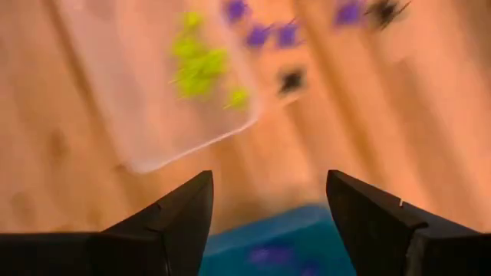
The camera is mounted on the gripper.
Which way and how far, on each of its three axes, should the hand travel to reach the purple spider at (258,35)?
=> Left 0.1 in, up 2.5 in and forward 6.6 in.
If the gripper moves 3 in in the direction it points, is it still short of the black spider at (386,11), or not? Yes or no?
=> Yes.
left shift needed to align gripper with the black spider at (386,11)? Yes or no?
=> No.
Compute the distance between the fingertips and the teal bin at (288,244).
=> 6.8 in.
In the end effector frame, what up/down move lines me up with the black spider at (386,11)?
=> Up 3.3 in.
